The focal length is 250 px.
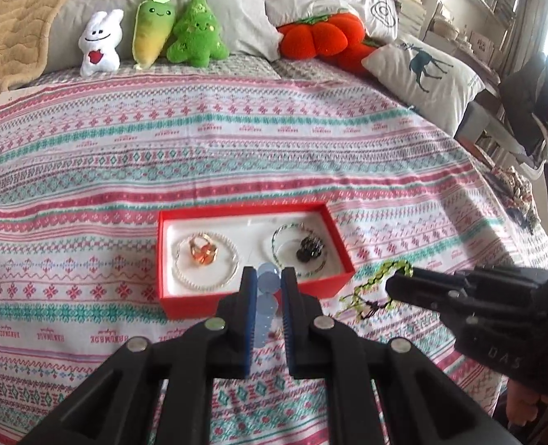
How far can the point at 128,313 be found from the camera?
19.9 cm

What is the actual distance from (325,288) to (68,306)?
25.8 cm

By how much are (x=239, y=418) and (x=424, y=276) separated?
190 millimetres

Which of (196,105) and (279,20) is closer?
(196,105)

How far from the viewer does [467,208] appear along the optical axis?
397mm

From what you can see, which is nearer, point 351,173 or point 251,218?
point 251,218

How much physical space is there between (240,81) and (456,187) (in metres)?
0.508

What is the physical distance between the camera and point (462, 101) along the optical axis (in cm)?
59.7

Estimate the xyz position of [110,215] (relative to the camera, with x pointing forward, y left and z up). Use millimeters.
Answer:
(259, 197, 6)

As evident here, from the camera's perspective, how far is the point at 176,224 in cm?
24.0

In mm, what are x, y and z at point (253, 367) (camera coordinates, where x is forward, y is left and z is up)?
(210, 18, -137)

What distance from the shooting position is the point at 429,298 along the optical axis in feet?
0.411

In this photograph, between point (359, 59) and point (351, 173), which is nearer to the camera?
point (351, 173)

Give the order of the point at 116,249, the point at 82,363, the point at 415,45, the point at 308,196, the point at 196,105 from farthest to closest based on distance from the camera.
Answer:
the point at 415,45
the point at 196,105
the point at 308,196
the point at 116,249
the point at 82,363

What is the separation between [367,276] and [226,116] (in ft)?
1.115

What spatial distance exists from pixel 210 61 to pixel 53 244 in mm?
610

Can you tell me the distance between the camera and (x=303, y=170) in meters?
0.379

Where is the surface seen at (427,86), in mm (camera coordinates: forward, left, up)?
(625, -504, 436)

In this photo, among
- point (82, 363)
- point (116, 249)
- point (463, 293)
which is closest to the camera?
point (463, 293)

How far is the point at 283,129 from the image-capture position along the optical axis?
17.36 inches

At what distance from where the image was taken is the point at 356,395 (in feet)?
0.164

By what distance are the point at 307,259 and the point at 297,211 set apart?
57 millimetres

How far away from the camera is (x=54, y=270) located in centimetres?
19.0
